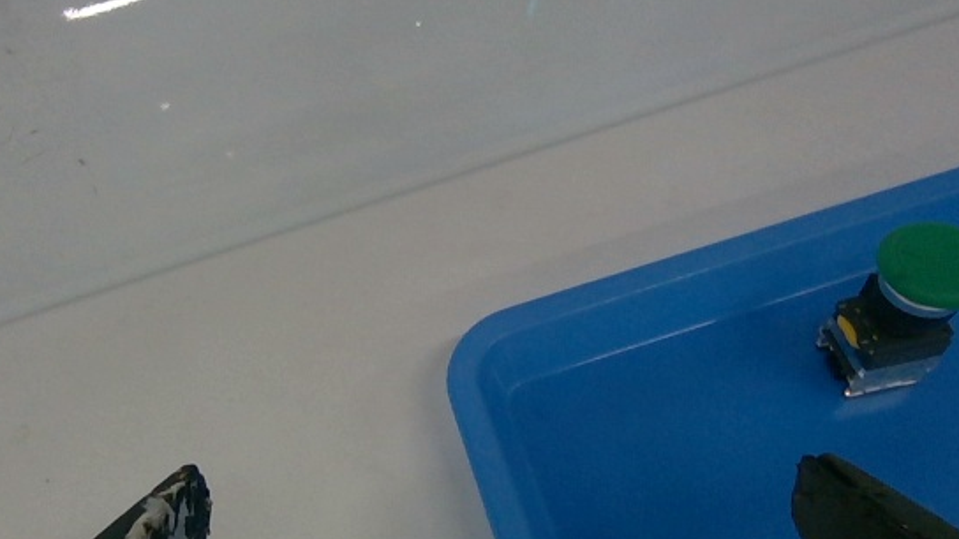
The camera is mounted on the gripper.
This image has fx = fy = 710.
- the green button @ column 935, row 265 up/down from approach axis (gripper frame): Down 3.7 centimeters.
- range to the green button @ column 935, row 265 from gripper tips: 22.9 centimeters.
